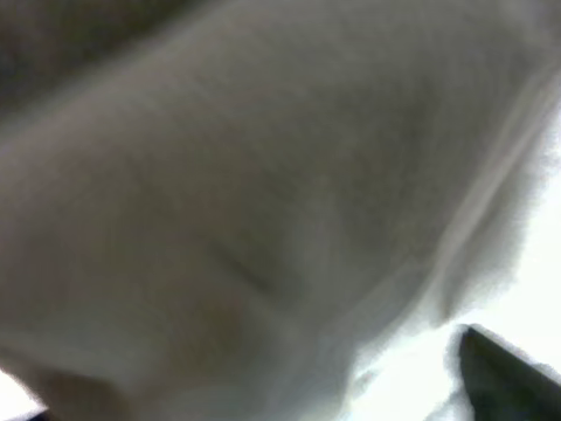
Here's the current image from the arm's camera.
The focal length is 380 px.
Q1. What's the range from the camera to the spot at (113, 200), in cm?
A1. I'd estimate 8.4 centimeters.

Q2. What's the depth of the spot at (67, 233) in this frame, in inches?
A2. It's about 3.3 inches away.

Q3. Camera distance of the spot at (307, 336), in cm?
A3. It's 12.1 centimeters away.

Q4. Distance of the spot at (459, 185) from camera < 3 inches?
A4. nope

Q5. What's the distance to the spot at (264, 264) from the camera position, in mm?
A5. About 104 millimeters.

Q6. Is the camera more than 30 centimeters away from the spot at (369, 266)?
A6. nope

